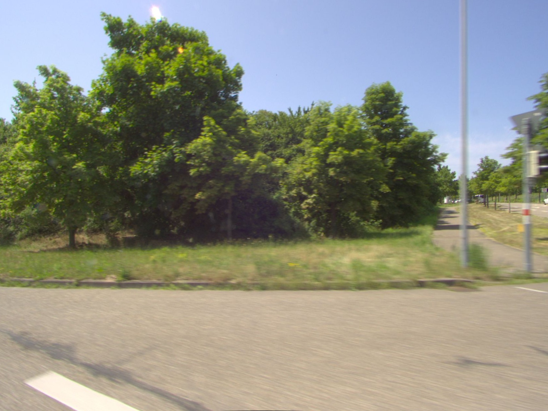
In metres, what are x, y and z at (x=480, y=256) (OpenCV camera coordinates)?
(4.79, 1.15, 8.01)

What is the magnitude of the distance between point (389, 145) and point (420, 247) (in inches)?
482

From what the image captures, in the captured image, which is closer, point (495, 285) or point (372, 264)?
point (495, 285)

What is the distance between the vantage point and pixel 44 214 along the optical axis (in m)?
13.5

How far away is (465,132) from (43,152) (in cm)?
1423

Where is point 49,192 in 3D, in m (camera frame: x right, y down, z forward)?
(-9.19, -0.50, 13.41)

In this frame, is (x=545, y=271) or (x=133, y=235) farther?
(x=133, y=235)

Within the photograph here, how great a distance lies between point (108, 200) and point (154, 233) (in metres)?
3.68

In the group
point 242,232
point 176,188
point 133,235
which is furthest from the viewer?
point 242,232

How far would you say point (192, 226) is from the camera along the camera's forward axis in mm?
18449

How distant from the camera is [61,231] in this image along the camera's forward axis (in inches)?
719

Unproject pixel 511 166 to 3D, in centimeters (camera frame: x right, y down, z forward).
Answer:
(1080, -172, 1582)

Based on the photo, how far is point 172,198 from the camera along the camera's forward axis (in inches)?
593

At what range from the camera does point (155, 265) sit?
794 cm

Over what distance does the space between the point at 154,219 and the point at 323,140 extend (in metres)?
10.2

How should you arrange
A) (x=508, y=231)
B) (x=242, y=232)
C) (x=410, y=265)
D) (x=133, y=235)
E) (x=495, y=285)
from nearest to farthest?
(x=495, y=285)
(x=410, y=265)
(x=133, y=235)
(x=242, y=232)
(x=508, y=231)

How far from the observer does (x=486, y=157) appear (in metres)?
58.7

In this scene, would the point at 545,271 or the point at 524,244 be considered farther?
the point at 524,244

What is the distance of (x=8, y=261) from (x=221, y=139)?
8.55 metres

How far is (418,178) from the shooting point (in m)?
25.2

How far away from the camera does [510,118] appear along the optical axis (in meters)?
9.15

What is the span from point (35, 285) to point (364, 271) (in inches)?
281

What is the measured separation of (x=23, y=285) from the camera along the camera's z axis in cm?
700
